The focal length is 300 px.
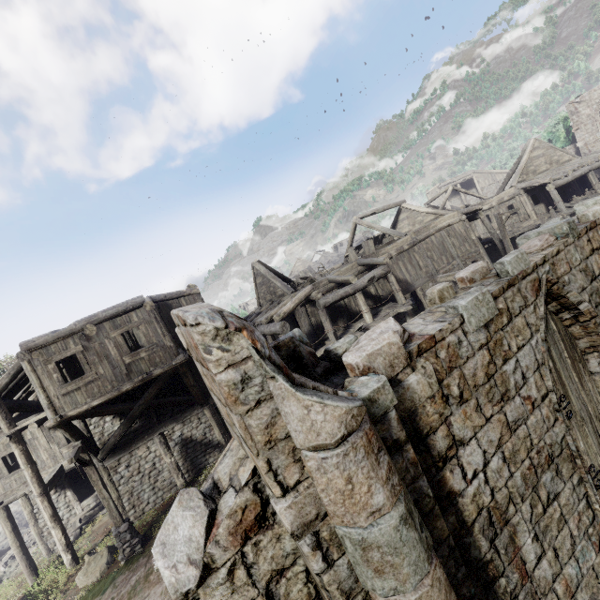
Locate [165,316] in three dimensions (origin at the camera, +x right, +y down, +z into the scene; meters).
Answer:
(-6.74, 0.82, 15.02)

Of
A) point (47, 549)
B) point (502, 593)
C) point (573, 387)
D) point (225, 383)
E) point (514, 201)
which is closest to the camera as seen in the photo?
point (225, 383)

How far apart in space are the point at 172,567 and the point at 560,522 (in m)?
5.09

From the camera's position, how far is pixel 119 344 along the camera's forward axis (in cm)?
1212

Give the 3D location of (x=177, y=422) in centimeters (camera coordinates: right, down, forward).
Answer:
(-588, 588, 1441)

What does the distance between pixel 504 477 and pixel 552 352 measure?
2471 millimetres

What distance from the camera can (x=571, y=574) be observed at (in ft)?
13.6

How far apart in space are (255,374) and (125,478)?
15421 millimetres

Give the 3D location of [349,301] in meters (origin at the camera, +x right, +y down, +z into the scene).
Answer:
(2.90, 0.08, 17.66)

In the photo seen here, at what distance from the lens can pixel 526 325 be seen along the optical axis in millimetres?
4344

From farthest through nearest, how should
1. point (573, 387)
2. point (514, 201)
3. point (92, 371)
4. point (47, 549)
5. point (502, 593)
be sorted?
point (514, 201) → point (47, 549) → point (92, 371) → point (573, 387) → point (502, 593)

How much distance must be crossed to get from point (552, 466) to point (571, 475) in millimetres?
473

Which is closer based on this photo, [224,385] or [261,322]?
[224,385]

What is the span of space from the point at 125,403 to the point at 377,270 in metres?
13.4

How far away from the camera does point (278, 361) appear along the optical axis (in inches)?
92.7

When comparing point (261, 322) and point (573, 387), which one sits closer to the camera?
point (573, 387)

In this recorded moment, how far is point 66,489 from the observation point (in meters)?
16.4

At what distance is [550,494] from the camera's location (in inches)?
164

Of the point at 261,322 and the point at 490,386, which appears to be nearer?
the point at 490,386

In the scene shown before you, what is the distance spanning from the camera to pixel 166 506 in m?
13.4

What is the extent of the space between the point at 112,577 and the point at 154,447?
447 centimetres

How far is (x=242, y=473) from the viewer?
2.52 m

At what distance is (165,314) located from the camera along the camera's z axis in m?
15.0
